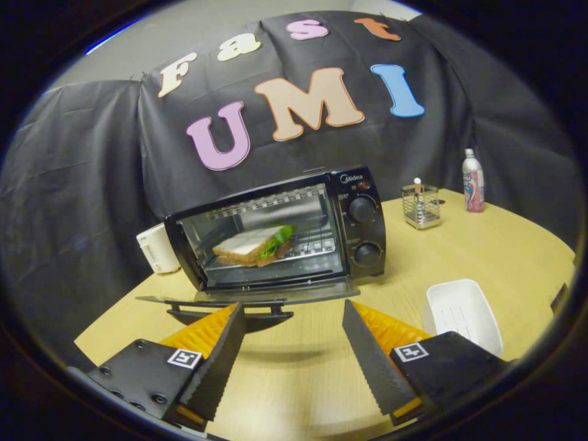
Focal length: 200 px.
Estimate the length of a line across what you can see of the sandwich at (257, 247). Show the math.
True size ≈ 13.9 cm
Edge pixels: (215, 254), (292, 243)
Size in the image = √((292 - 215)² + (254 - 243)²) = 78 px
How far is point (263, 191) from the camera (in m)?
0.27
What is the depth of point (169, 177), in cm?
81.9
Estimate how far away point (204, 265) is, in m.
0.35
